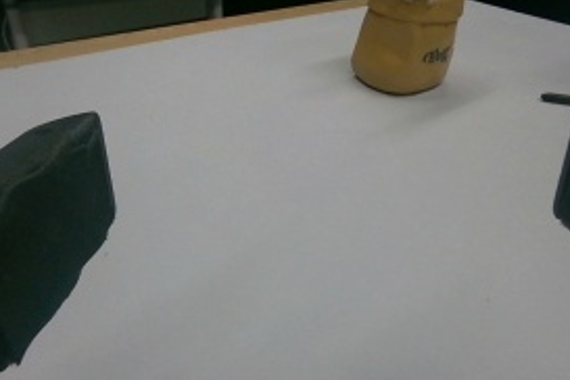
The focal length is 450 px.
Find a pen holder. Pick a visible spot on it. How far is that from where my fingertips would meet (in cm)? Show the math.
Where the fingertips would meet: pixel (343, 154), depth ≈ 11.2 cm
Pen holder: pixel (408, 38), depth ≈ 34.6 cm
Ahead = object depth - fingertip depth = 34.6 - 11.2 = 23.4 cm
Right of the fingertips ≈ 7.0 cm
Down from the fingertips ≈ -8.4 cm
Straight-line distance = √(ahead² + right² + down²) = √(23.4² + 7.0² + (-8.4)²) = 25.8 cm
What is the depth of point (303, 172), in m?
0.266
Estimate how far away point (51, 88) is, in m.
0.341
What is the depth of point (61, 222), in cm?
6.3
